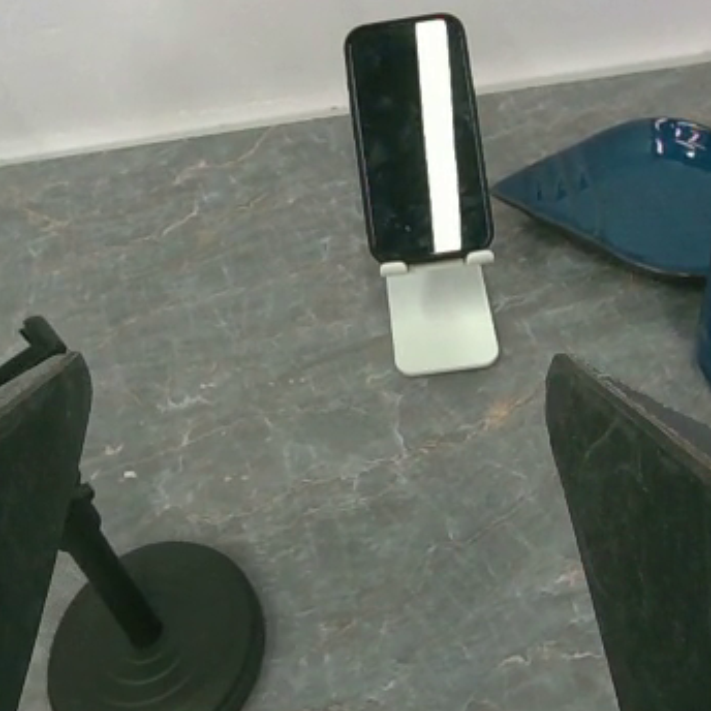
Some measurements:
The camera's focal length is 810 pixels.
would moving the gripper left put more distance between it and the black stand seen at (x=156, y=660)?
a) Yes
b) No
b)
For lining up with the black phone seen at (x=408, y=67), which lateral direction is correct for the gripper?
a) left
b) right
b)
vertically in the picture, does the black stand seen at (x=156, y=660) go down or up to reach the black phone seen at (x=408, y=67)?
a) down
b) up
b)
Does 0.44 m of forward motion undershoot the black phone seen at (x=408, y=67), in terms of where the gripper's fingertips end up?
a) Yes
b) No
b)
